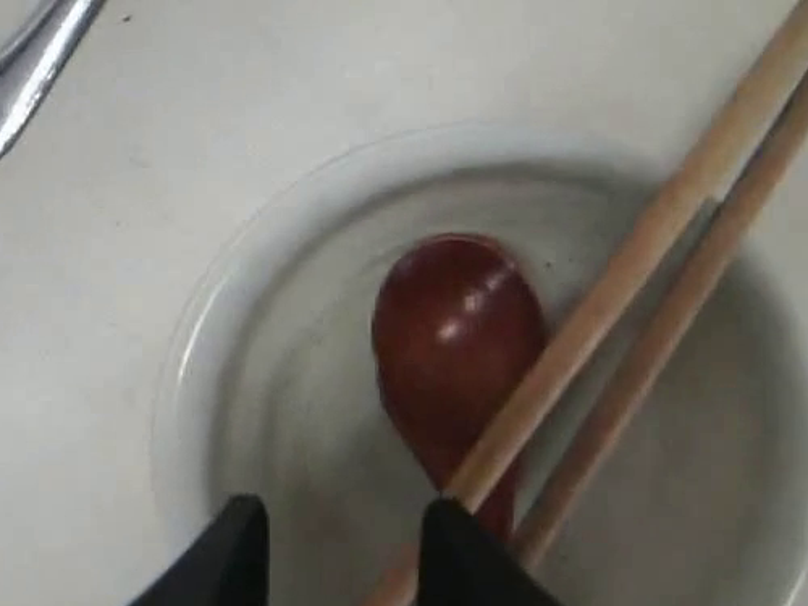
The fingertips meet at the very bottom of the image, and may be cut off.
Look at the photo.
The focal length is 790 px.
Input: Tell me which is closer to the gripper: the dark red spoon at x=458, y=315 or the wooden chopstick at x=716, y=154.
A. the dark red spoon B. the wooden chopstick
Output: A. the dark red spoon
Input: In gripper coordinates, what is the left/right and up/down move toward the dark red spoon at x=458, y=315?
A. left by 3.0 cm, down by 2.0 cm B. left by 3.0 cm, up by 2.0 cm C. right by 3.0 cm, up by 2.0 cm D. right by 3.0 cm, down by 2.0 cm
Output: C. right by 3.0 cm, up by 2.0 cm
